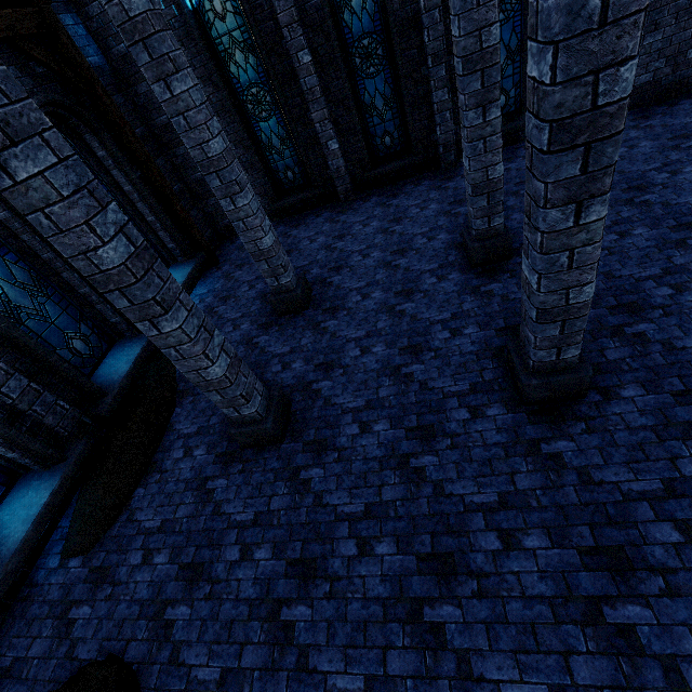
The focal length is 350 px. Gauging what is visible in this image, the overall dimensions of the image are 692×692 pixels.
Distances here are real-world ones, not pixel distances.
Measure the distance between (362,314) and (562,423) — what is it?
3.71m

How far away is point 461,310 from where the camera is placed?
5.82 m

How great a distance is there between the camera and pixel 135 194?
27.3 ft

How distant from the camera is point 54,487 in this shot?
17.1 feet

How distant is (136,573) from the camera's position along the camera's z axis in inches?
177

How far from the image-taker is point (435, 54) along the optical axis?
7.96m

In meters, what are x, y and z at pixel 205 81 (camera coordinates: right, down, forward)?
(-3.53, -6.67, 8.73)

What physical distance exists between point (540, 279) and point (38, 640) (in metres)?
7.12

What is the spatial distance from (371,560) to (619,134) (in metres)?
4.25

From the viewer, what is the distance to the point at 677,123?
7.55 meters

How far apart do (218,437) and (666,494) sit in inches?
222

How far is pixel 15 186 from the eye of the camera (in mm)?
2643

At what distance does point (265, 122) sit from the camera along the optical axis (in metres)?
9.52

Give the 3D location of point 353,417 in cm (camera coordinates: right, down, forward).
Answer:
(10, 105, 505)

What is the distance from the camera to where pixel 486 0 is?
3.99 m

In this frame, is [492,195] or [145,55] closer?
[145,55]

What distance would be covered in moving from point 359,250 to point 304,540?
6257 mm

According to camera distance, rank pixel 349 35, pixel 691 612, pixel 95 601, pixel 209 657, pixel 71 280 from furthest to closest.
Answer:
pixel 349 35 → pixel 71 280 → pixel 95 601 → pixel 209 657 → pixel 691 612

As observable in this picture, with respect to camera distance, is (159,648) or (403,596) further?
(159,648)

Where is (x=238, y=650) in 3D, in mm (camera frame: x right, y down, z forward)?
(-1105, 3127, 3555)

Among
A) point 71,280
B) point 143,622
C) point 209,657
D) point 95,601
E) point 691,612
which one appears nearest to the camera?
point 691,612

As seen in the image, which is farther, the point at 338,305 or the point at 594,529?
the point at 338,305

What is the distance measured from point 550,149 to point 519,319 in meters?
3.32
